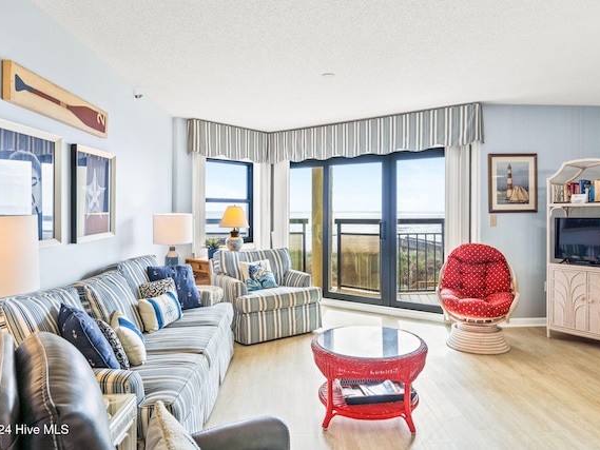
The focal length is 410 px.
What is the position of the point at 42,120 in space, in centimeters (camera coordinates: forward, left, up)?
(250, 156, 63)

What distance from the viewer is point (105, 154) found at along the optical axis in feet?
10.8

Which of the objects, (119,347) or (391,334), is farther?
(391,334)

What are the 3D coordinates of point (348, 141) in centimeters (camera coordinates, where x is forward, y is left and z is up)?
(534, -64, 110)

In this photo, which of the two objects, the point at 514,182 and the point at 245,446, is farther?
the point at 514,182

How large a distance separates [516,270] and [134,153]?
4258 millimetres

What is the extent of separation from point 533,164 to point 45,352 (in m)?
4.88

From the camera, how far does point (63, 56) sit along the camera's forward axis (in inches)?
107

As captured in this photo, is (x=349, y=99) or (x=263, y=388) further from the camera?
(x=349, y=99)

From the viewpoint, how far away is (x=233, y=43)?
2.90 meters

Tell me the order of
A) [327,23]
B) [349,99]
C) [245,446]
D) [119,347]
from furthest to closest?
[349,99], [327,23], [119,347], [245,446]

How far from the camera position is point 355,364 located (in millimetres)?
2358

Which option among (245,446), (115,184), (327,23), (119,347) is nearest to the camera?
(245,446)

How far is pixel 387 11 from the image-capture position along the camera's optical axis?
7.90ft

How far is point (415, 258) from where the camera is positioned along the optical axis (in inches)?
204

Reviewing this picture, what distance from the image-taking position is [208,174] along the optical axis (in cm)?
565

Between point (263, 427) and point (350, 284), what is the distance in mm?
4375

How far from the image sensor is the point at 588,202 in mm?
3911

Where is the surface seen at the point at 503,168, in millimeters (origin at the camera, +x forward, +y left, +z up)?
(4511, -2286, 639)

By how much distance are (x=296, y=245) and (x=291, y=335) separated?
200 centimetres

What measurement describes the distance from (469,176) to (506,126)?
675mm

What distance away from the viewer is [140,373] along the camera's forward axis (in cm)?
213

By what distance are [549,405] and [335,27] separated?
2.85 metres
